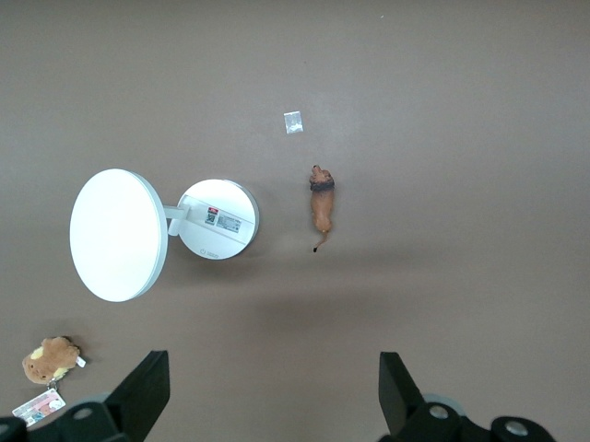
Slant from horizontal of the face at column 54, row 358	29 degrees
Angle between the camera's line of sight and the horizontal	83 degrees
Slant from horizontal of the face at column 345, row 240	0 degrees
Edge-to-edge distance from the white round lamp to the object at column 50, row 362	0.256 m
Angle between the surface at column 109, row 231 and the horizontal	18 degrees
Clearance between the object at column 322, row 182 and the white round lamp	0.078 m
